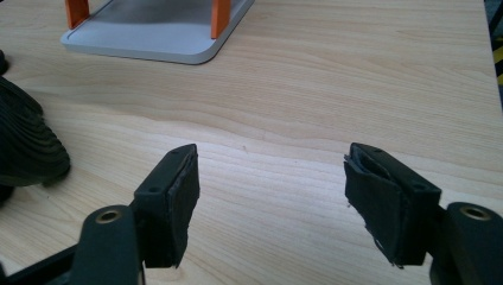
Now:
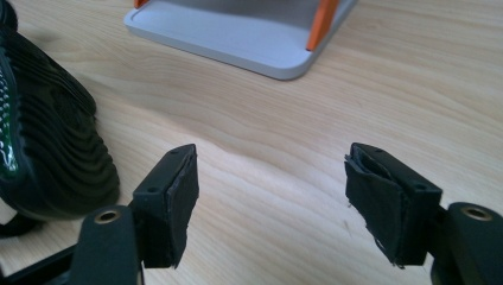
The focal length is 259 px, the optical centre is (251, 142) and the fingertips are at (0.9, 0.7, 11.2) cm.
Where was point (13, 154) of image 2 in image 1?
out of view
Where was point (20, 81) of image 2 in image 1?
out of view
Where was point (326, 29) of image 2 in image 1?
[226, 22]
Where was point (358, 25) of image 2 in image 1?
[254, 18]
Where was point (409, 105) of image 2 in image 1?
[290, 65]
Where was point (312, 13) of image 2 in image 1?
[210, 11]
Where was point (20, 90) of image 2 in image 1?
out of view
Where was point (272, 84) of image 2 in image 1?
[189, 69]
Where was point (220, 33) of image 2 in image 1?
[144, 38]
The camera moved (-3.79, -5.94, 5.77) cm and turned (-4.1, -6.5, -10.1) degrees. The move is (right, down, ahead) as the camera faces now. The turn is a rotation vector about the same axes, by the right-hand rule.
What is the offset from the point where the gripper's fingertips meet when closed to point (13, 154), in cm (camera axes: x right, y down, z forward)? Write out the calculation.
In image 1: out of view, so can't triangulate
Estimated depth ≈ 13.0 cm
Right of the camera ≈ -12.1 cm
Down from the camera ≈ 0.6 cm
Offset = (right, down, depth) - fingertips = (-12.1, 0.6, 13.0) - (0.9, 0.7, 11.2) = (-13.0, -0.1, 1.8) cm
If I closed now, would that point be between the fingertips? no
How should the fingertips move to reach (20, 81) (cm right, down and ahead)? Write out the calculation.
In image 1: out of view, so can't triangulate
Estimated depth ≈ 15.8 cm
Right of the camera = (x - centre x) * depth / focal length = (20 - 251) * 15.8 / 259 = -14.1 cm
Down from the camera = (y - centre y) * depth / focal length = (81 - 142) * 15.8 / 259 = -3.7 cm
Offset = (right, down, depth) - fingertips = (-14.1, -3.7, 15.8) - (0.9, 0.7, 11.2) = (-15.0, -4.4, 4.6) cm
If I closed now, would that point be between the fingertips? no
